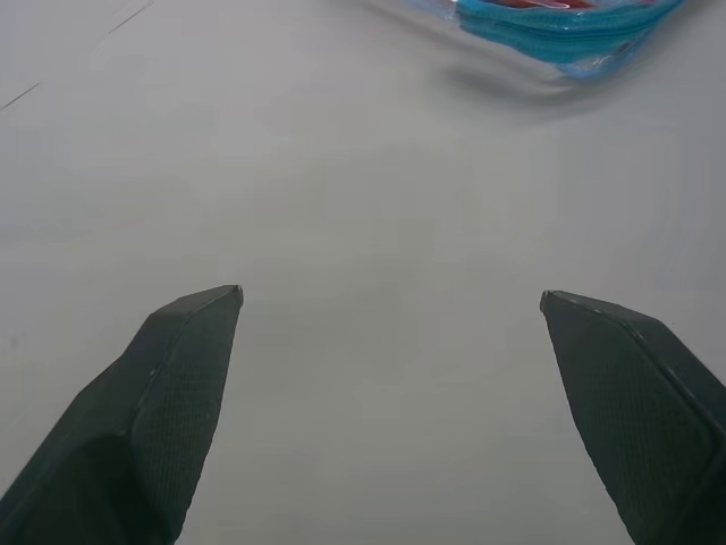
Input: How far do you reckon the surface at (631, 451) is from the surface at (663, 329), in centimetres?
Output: 2.0 centimetres.
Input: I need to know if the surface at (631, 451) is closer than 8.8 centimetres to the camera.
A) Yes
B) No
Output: A) Yes
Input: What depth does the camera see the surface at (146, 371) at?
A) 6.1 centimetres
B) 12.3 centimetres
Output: A) 6.1 centimetres
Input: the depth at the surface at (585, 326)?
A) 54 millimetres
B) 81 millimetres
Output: B) 81 millimetres
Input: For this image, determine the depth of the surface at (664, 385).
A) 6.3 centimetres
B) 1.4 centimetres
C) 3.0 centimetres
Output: A) 6.3 centimetres
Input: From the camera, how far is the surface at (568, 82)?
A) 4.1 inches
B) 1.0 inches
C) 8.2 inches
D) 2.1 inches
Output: C) 8.2 inches
